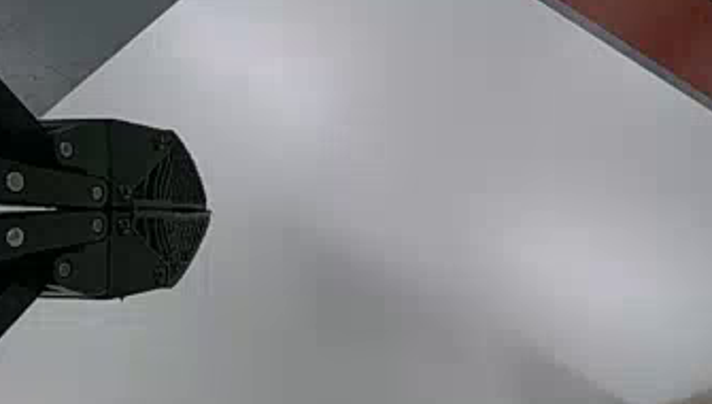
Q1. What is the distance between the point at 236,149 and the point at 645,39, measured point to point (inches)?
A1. roughly 94.7 in

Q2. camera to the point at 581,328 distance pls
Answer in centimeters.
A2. roughly 35.3 cm

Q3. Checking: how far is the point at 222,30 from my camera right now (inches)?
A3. roughly 14.8 in

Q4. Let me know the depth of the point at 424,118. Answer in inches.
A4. roughly 15.6 in

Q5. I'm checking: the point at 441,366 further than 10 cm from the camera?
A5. yes

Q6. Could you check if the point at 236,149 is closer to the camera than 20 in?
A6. yes

